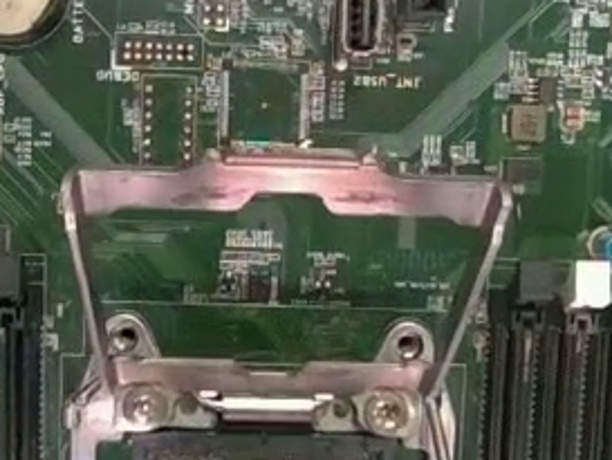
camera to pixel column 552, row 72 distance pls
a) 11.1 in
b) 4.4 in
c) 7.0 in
c) 7.0 in
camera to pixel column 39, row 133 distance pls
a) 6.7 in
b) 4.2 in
a) 6.7 in
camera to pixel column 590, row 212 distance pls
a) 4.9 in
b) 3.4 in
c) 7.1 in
c) 7.1 in
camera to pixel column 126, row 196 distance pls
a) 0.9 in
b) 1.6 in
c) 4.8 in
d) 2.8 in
c) 4.8 in
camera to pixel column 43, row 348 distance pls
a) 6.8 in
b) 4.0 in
a) 6.8 in
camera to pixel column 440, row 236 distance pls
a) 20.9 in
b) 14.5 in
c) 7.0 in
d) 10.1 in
c) 7.0 in
